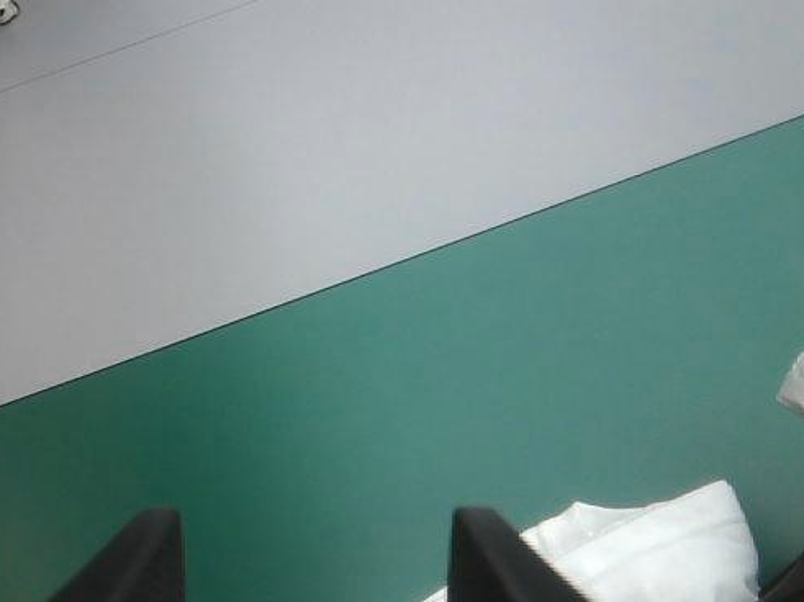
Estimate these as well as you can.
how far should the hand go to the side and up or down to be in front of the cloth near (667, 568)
Right by 0.196 meters; down by 0.199 meters.
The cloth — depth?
0.450 meters.
